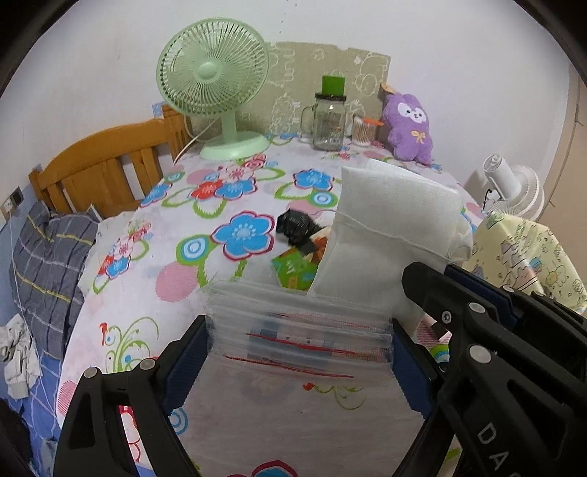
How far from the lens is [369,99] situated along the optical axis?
50.2 cm

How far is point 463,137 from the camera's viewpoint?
551mm

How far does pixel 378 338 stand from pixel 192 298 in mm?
190

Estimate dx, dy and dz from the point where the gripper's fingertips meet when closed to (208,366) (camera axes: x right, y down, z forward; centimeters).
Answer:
(-7.6, 6.0, 3.9)

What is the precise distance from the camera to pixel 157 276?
23.2 centimetres

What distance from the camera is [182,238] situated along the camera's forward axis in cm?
27.6

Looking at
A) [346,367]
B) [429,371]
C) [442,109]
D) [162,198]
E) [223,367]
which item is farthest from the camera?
[442,109]

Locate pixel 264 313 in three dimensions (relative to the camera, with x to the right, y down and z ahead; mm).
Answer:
(-15, 27, 104)

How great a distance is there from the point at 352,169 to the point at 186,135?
611mm

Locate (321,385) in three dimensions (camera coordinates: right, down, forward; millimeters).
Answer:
(21, 106, 163)

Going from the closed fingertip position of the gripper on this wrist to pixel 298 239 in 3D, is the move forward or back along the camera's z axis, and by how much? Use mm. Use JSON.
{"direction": "forward", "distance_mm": 108}

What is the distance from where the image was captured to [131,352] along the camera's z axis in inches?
6.54

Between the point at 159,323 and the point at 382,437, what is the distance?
0.762 feet

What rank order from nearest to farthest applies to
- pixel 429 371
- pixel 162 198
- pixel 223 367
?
pixel 429 371, pixel 223 367, pixel 162 198

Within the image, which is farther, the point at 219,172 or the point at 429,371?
the point at 219,172

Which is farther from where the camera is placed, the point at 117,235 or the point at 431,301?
the point at 117,235

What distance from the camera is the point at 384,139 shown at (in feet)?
1.829

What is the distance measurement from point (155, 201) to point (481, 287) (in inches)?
17.51

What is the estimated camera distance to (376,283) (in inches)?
4.47

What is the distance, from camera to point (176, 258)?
25.2 centimetres

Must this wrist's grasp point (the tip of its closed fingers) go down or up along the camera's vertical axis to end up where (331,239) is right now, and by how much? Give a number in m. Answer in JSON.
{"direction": "up", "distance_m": 0.045}

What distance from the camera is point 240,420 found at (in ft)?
0.459

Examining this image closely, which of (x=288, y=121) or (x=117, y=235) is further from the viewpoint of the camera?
(x=288, y=121)

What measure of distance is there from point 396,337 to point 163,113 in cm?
69.9

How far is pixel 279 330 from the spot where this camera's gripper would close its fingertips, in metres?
0.031

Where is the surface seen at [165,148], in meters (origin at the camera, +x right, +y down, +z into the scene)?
(-0.404, -0.334, 0.557)

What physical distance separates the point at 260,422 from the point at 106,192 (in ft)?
2.950
